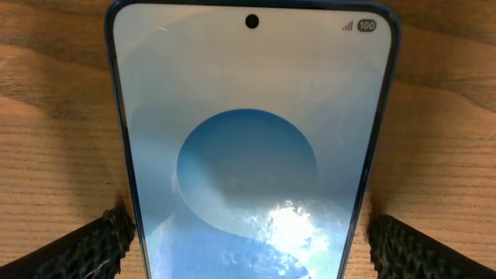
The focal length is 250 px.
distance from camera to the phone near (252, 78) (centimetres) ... 6.8
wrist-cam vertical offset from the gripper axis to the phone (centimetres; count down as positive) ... -5.7
